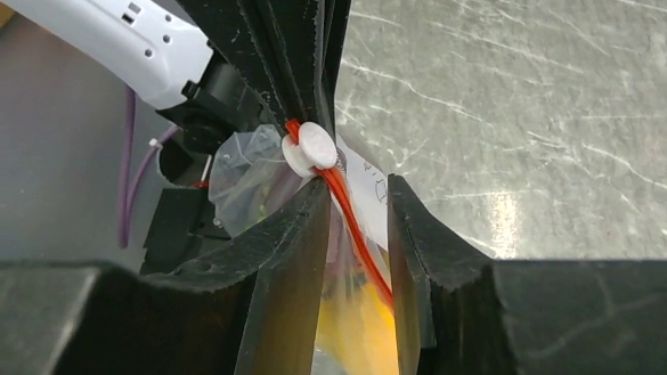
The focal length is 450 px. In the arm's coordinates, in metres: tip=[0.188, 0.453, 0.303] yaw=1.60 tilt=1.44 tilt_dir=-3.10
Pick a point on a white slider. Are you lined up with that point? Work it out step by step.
White slider: pixel (308, 149)
Spot straight below the gripper: (364, 202)
Error right in the image ≈ -0.012 m
Error up in the image ≈ 0.003 m
Image right, in the arm's axes = (cos(yaw), sin(yaw)) = (cos(1.60), sin(1.60)) = (-0.029, 1.000)
Image up, in the arm's axes = (-sin(yaw), cos(yaw)) = (-1.000, -0.029)
Move = error right × image right + error up × image up = -0.012 × (-0.029, 1.000) + 0.003 × (-1.000, -0.029) = (-0.003, -0.012) m
New position = tip + move = (0.188, 0.453) + (-0.003, -0.012) = (0.185, 0.441) m
Distance to move = √((-0.003)² + (-0.012)²) = 0.012 m
Lined up (within 0.02 m)? 0.012 < 0.02, so yes
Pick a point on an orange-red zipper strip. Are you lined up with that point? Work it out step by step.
Orange-red zipper strip: pixel (360, 243)
Spot straight below the gripper: (364, 202)
Error right in the image ≈ -0.002 m
Error up in the image ≈ -0.012 m
Image right, in the arm's axes = (cos(yaw), sin(yaw)) = (cos(1.60), sin(1.60)) = (-0.029, 1.000)
Image up, in the arm's axes = (-sin(yaw), cos(yaw)) = (-1.000, -0.029)
Move = error right × image right + error up × image up = -0.002 × (-0.029, 1.000) + (-0.012) × (-1.000, -0.029) = (0.012, -0.002) m
New position = tip + move = (0.188, 0.453) + (0.012, -0.002) = (0.200, 0.451) m
Distance to move = √(0.012² + (-0.002)²) = 0.012 m
Lined up (within 0.02 m)? 0.012 < 0.02, so yes
